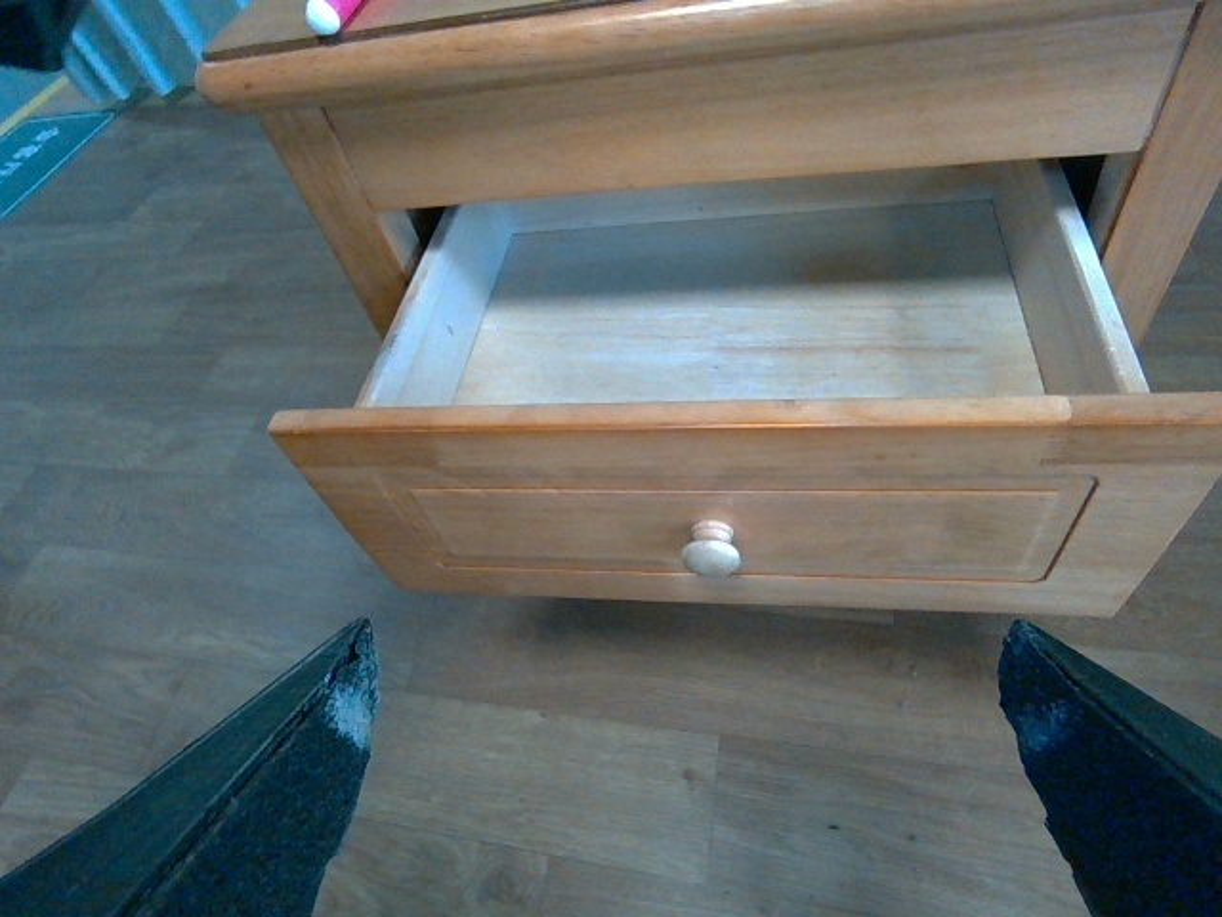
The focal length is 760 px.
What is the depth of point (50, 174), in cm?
152.1
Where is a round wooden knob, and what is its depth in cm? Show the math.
Pixel: (711, 554)
Edges: (684, 549), (736, 549)
Apparent size = 736 - 684 = 52 px
Physical size ≈ 2.2 cm
Depth = focal length * physical size / apparent size = 760 * 2.2 / 52 = 32.2 cm
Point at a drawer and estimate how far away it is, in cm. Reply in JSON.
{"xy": [867, 405], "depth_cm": 26.9}
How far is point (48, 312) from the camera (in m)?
1.195
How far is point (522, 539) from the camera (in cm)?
36.3
